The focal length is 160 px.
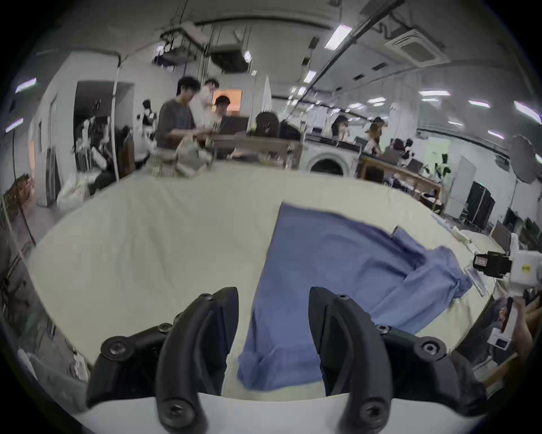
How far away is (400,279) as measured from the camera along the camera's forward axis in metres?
0.260

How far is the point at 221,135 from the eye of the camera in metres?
1.297

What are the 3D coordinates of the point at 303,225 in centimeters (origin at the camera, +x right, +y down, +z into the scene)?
(8.1, 1.9, 40.1)

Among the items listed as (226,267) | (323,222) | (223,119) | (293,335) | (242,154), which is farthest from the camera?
(242,154)

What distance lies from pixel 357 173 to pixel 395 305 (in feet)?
5.051

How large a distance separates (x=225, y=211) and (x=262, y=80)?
21.181ft

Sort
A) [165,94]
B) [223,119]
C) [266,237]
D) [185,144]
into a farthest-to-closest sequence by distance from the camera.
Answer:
[165,94], [223,119], [185,144], [266,237]

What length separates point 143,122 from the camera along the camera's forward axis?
2.230 metres

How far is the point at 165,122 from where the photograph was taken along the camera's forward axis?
3.587ft

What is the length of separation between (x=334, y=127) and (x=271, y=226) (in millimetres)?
2168

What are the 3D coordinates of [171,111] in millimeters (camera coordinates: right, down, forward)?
(-933, -993, 1096)

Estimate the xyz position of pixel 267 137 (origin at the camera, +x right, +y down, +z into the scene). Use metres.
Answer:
(-0.036, -0.709, 1.319)

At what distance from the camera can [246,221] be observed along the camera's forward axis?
0.399 meters

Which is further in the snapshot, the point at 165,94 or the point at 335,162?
the point at 165,94

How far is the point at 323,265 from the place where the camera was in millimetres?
291

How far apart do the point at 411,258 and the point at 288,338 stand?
0.386 m

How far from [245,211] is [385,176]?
8.878 feet

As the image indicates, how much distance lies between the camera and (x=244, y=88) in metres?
4.591

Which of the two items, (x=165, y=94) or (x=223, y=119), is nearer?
(x=223, y=119)

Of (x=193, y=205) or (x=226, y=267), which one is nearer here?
(x=226, y=267)

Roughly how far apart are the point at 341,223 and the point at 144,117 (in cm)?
387.8

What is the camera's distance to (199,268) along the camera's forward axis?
25.5 centimetres

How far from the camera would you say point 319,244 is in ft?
1.128
